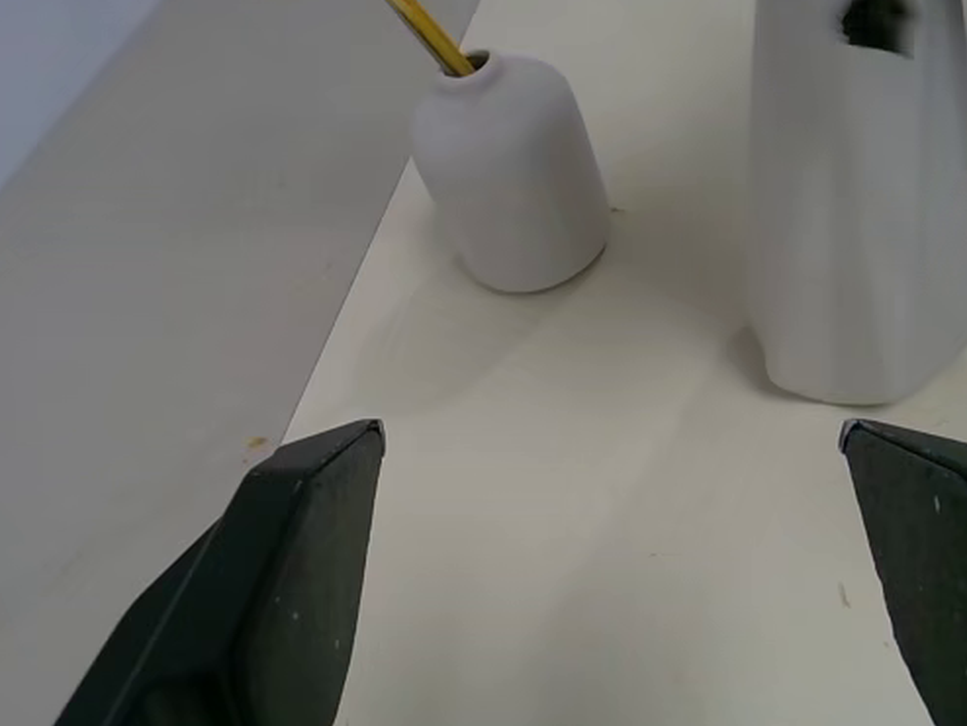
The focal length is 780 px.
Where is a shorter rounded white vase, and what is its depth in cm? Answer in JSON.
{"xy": [509, 169], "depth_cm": 31.2}
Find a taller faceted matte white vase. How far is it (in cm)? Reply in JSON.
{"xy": [864, 173], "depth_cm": 21.0}
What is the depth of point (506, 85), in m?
0.306
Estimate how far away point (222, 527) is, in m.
0.070
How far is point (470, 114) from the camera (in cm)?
30.6
